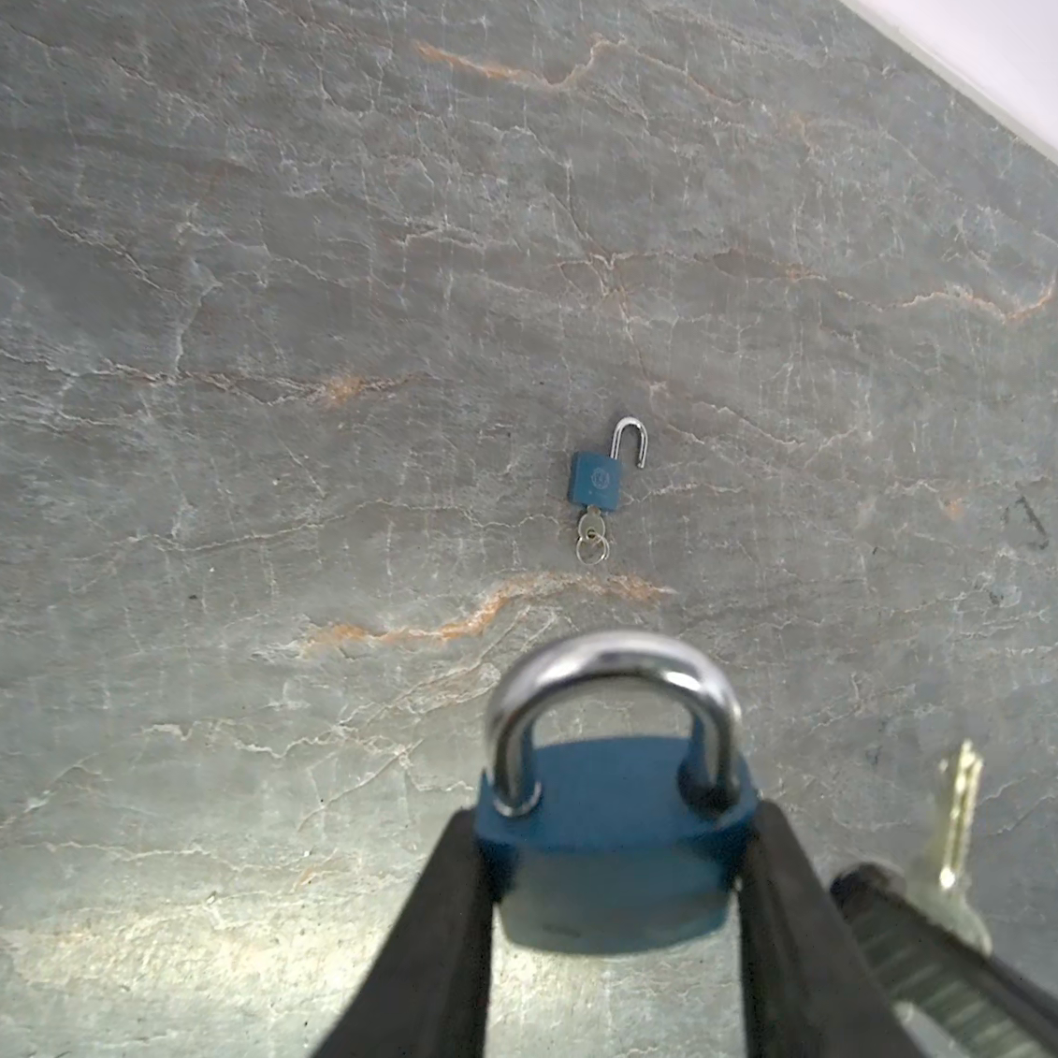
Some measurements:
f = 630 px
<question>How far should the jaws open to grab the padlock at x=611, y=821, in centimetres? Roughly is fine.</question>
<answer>4 cm</answer>
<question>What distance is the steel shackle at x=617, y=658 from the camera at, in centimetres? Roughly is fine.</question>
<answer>7 cm</answer>
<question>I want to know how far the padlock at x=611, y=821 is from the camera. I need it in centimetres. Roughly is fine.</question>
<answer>8 cm</answer>
